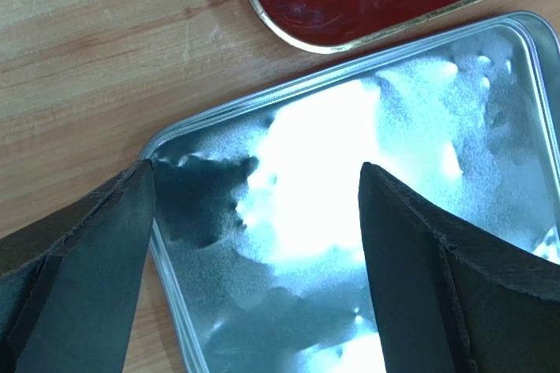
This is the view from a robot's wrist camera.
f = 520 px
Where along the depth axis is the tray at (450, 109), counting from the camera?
Roughly 215 mm.
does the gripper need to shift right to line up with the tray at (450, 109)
Yes.
